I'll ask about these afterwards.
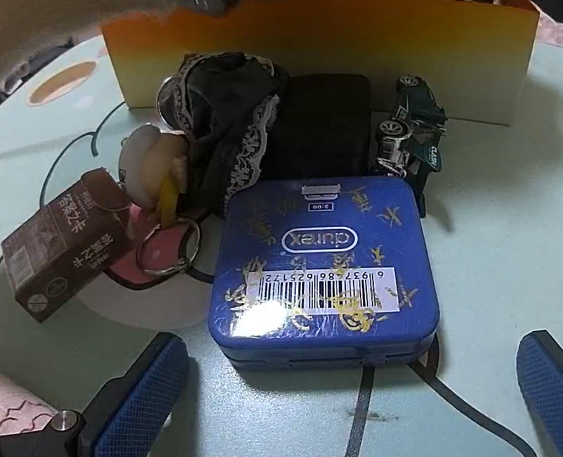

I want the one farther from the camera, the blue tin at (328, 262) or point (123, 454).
blue tin at (328, 262)

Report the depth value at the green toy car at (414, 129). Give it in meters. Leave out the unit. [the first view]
0.142

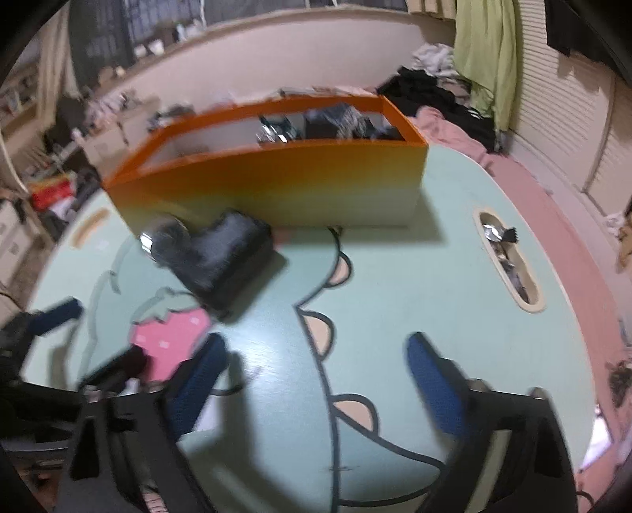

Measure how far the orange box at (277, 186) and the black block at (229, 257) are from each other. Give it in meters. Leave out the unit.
0.055

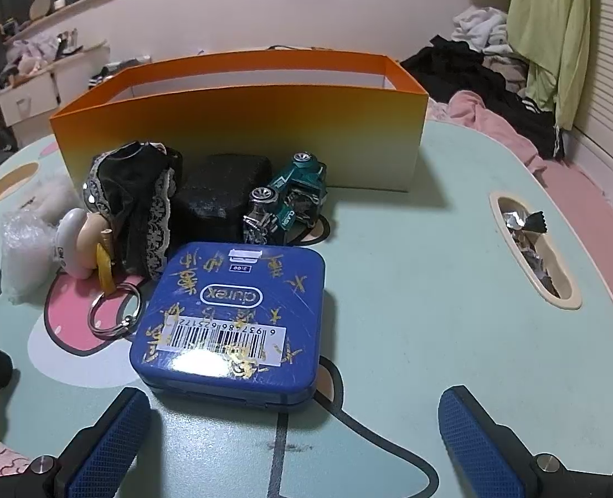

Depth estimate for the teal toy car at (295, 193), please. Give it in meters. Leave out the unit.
0.163

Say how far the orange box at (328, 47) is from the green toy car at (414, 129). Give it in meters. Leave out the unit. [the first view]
0.067

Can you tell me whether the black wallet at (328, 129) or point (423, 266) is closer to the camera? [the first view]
point (423, 266)

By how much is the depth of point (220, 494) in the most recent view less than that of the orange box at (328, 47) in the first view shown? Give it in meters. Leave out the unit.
0.093

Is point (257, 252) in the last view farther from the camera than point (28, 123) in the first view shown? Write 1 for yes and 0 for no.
0

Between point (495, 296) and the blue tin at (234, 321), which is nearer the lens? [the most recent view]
blue tin at (234, 321)

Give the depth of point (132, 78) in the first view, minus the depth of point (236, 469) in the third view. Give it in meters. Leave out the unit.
0.137

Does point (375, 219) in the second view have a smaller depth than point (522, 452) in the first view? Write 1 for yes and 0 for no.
0

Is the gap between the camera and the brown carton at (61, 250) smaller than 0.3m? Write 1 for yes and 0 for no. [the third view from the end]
1

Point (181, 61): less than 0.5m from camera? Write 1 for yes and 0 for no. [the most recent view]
1

